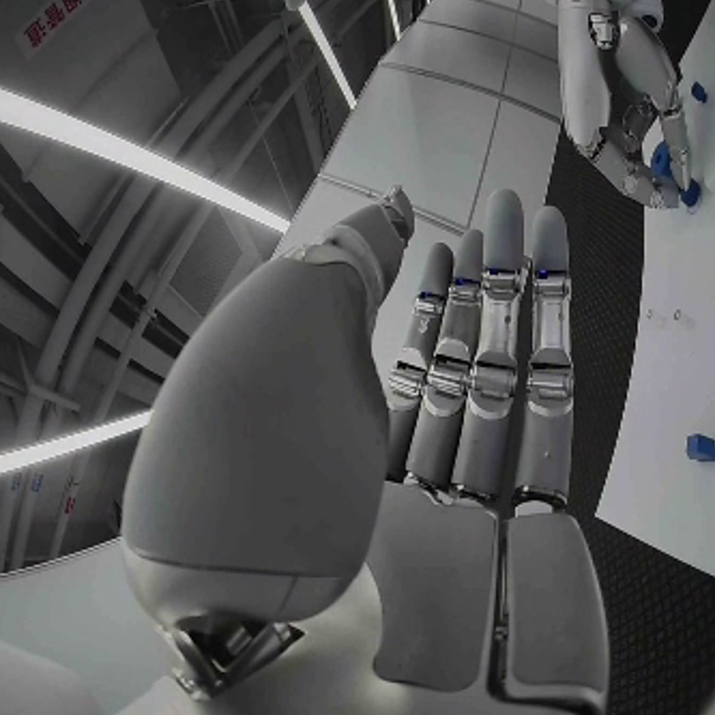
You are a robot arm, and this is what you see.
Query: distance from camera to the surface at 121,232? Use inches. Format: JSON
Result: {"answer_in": 66}
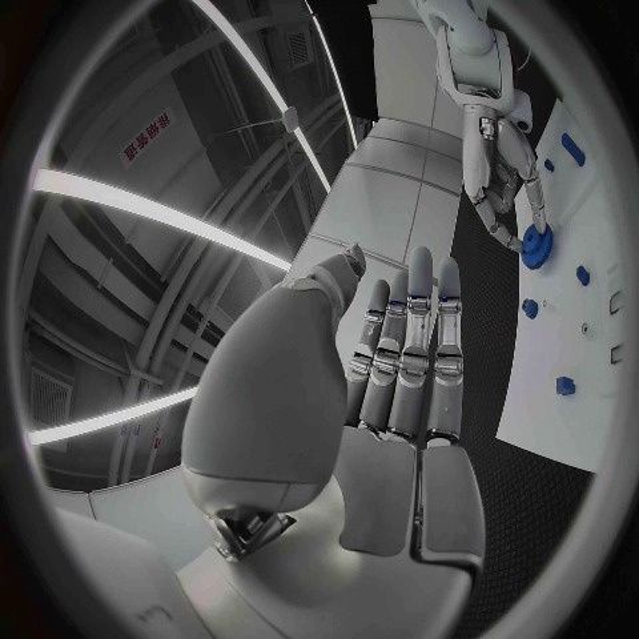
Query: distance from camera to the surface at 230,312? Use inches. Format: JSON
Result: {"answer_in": 112}
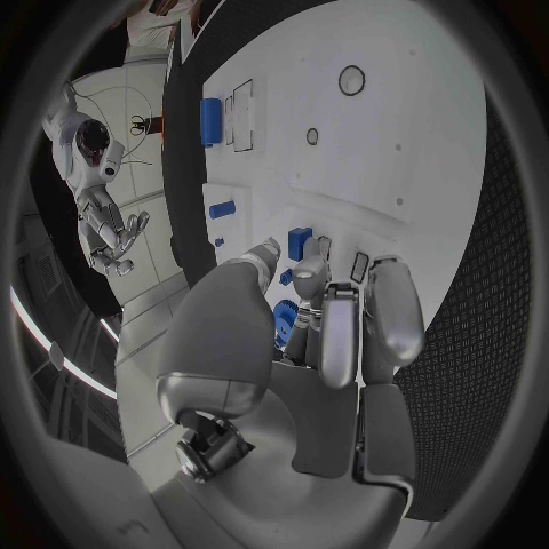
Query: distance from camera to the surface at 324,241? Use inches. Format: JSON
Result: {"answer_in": 5}
